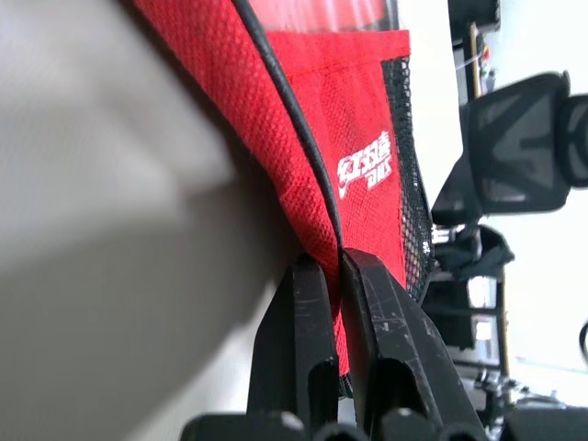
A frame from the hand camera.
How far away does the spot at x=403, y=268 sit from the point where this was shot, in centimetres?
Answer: 19.3
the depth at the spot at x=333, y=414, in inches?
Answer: 2.6
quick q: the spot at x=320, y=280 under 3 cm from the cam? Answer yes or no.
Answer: no
